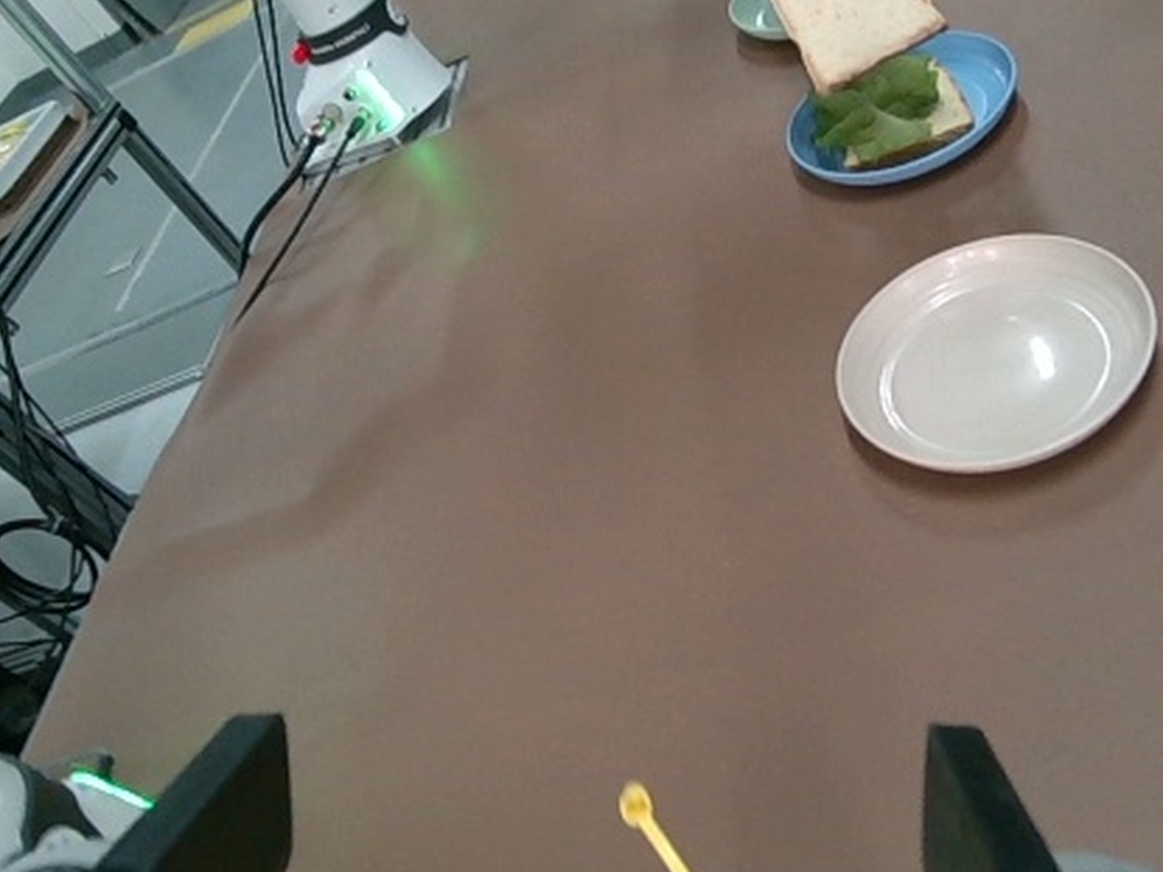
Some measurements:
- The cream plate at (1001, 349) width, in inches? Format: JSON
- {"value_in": 7.7}
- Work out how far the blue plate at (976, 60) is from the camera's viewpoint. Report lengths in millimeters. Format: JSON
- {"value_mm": 919}
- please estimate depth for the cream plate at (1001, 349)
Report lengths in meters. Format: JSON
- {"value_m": 0.695}
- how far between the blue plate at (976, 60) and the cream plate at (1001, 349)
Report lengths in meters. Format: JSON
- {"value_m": 0.336}
